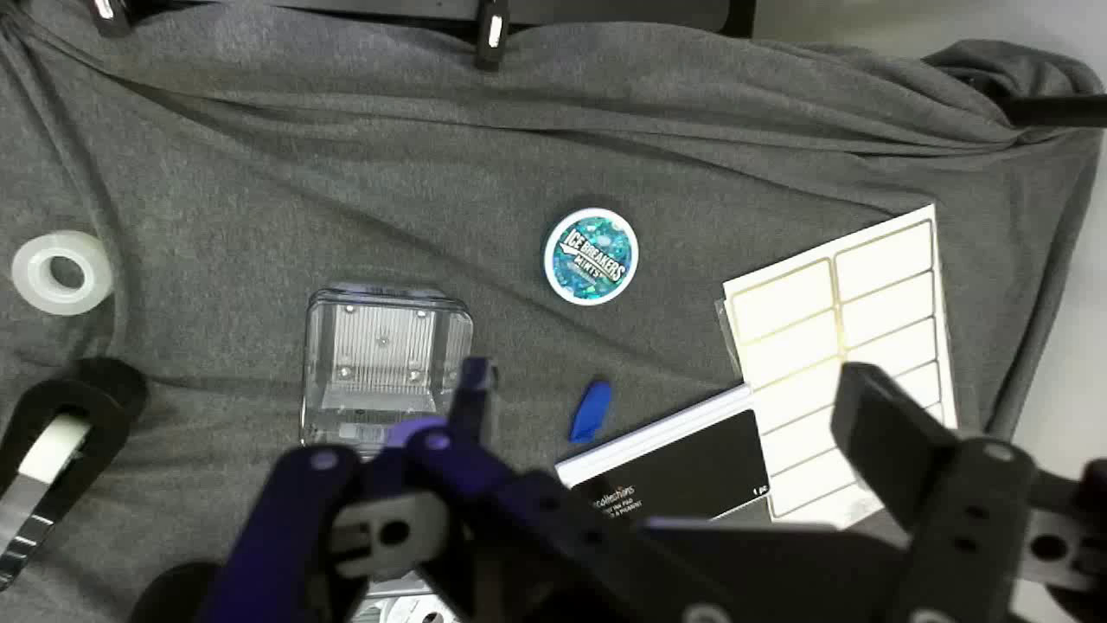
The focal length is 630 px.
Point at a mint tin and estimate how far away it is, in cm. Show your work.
Position in the image: (592, 256)
Opposite edges: (590, 208), (590, 305)
Apparent size = 305 - 208 = 97 px
Real size ~ 7.8 cm
Distance from the camera = focal length * real size / apparent size = 630 * 7.8 / 97 = 50.7 cm
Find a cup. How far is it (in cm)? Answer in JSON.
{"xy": [174, 596], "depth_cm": 46.1}
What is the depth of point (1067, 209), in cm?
63.1
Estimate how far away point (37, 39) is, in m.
0.383
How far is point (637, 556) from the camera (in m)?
0.079
